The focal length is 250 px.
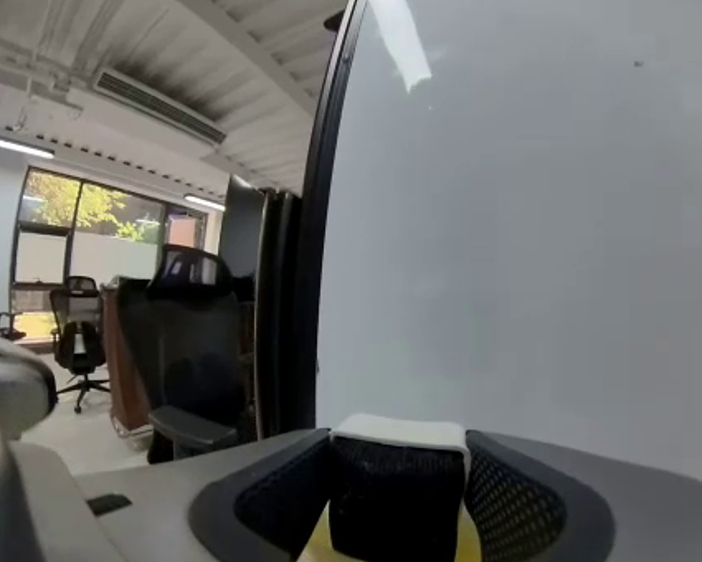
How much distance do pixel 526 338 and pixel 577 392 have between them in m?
0.040

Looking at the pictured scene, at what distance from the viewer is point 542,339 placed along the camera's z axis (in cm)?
9.5

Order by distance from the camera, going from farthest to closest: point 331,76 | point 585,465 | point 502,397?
1. point 331,76
2. point 502,397
3. point 585,465

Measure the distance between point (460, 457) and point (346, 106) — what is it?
19.9cm

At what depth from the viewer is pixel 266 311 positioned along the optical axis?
6.11 inches

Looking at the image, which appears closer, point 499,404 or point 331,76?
point 499,404

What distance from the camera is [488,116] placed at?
109 millimetres

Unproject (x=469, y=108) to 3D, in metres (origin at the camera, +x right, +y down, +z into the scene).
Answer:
(0.062, -0.097, 0.113)

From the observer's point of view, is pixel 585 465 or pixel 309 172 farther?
pixel 309 172

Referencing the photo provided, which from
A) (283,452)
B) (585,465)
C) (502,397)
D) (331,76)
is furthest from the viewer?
(331,76)

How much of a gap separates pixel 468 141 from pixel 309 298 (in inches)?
4.99

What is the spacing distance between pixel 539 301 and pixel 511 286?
16mm

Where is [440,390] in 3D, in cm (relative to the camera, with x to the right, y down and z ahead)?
(4.5, 5.7, 11.7)

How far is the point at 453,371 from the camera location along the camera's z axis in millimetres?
114

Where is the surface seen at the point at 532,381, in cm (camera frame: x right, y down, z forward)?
(8.7, 4.9, 9.5)

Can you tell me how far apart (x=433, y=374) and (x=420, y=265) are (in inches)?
2.27

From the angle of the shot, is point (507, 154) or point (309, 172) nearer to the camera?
point (507, 154)

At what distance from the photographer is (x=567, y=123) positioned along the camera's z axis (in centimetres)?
8.9

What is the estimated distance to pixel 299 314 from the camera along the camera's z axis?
156 millimetres

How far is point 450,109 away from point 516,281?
0.334 feet

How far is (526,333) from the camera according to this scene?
9.9 centimetres

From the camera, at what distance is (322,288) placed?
15.0 centimetres

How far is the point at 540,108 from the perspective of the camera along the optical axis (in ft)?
0.313
